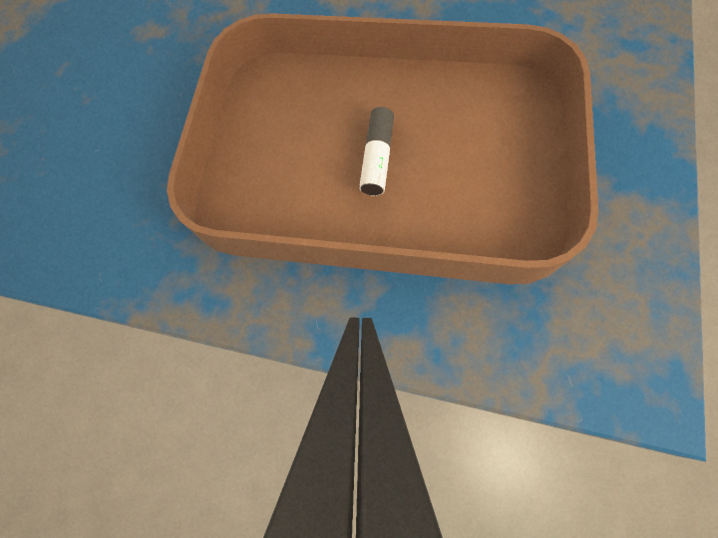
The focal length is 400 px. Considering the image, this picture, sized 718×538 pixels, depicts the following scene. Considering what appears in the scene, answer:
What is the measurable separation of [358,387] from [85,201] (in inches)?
28.17

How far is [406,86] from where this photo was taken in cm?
32.1

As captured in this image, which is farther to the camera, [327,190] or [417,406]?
[417,406]

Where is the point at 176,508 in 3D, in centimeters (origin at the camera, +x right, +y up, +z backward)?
(-39.5, -51.8, -85.3)

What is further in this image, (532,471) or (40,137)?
(532,471)

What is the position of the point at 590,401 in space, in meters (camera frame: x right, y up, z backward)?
(0.142, -0.081, -0.242)

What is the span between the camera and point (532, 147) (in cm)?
29.6

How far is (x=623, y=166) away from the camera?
290mm

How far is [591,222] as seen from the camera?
9.45 inches

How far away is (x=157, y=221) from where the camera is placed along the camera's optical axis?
29.9cm

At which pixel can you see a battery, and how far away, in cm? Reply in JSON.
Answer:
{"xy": [377, 151], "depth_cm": 28.2}

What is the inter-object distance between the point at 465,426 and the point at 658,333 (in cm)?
69.1

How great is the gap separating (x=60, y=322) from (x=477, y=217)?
112.2 centimetres

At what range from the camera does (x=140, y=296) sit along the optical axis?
281 millimetres

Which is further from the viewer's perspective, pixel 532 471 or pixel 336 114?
pixel 532 471

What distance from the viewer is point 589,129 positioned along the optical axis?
10.25 inches

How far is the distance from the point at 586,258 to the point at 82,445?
109.5cm

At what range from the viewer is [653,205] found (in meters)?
0.279

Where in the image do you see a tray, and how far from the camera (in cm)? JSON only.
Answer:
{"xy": [450, 154], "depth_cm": 29.8}
